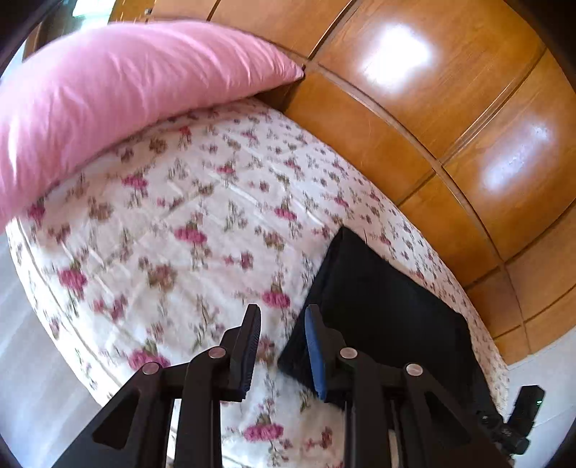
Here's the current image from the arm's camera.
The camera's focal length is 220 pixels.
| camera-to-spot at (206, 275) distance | 0.188 m. |
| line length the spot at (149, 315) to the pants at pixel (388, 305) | 0.269 m. |
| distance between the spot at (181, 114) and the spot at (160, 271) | 0.287 m. |
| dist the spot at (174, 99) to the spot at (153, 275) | 0.231 m. |
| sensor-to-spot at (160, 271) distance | 0.168 m. |
